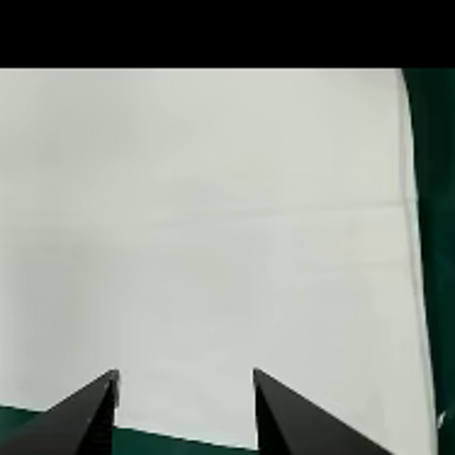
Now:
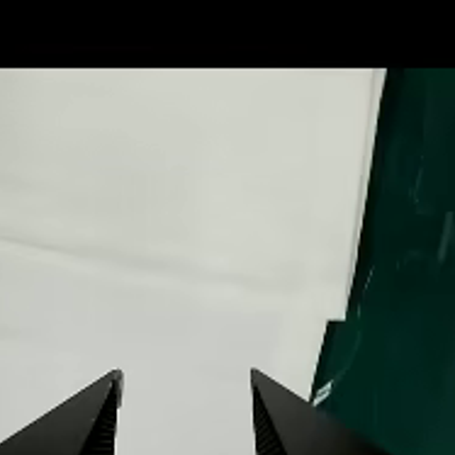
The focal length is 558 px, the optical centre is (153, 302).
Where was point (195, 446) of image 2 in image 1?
hidden
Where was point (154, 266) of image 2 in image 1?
[263, 237]
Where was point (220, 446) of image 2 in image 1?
hidden
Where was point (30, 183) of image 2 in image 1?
[146, 151]
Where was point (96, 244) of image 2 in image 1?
[206, 213]
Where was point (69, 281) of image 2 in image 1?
[176, 250]
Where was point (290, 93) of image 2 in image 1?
out of view
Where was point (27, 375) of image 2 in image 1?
[128, 343]
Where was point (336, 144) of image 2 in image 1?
out of view
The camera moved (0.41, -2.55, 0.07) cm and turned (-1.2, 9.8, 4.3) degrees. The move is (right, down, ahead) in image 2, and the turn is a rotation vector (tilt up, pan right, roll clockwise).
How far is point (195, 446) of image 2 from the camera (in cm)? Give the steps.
In image 1: hidden, so can't triangulate
Estimated depth ≈ 35.6 cm
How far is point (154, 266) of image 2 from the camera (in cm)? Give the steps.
In image 1: (263, 237)
Lens distortion: small
Corrected for the turn = (263, 237) rotated by (1.2, -9.8, -4.3) degrees = (161, 222)
Parallax in y = 222 - 266 = -44 px
Pixels from centre = 222 - 302 = -80 px
Depth = (focal length × move down - pixels from centre × move ahead) / parallax = (558 × (-2.55) - (-80) × 0.07) / (-44) = (-1422.9 - (-5.6)) / (-44) = -1417.3 / (-44) = 32.2 cm
